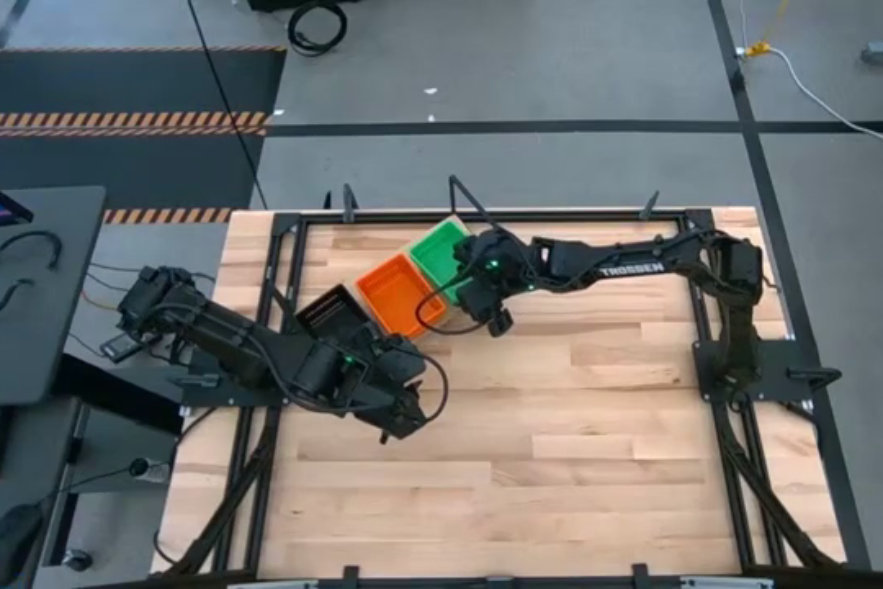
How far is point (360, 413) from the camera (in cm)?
66.3
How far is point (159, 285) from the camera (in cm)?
67.9
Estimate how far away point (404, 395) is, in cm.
67.0
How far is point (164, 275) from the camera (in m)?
0.684
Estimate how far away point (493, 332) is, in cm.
92.1
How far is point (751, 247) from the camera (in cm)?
71.5
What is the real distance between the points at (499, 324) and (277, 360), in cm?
39.9
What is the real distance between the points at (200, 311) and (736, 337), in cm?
79.9
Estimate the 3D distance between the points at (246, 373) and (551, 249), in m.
0.551
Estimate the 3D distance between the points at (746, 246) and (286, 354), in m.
0.621
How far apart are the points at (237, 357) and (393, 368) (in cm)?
30.7
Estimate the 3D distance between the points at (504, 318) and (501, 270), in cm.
13.7
